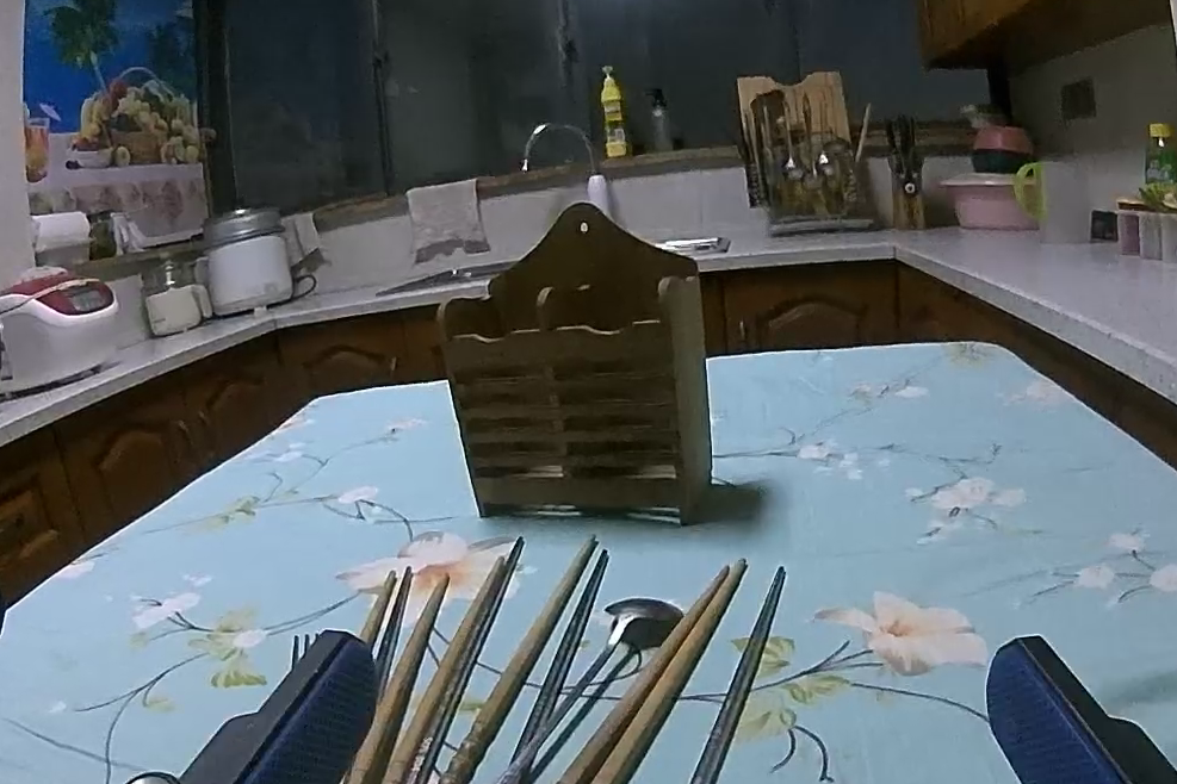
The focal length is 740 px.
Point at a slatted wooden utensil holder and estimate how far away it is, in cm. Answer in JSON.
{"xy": [578, 368], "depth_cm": 40.7}
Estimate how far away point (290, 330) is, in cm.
156.6
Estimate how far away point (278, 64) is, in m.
2.059
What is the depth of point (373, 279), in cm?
207.6
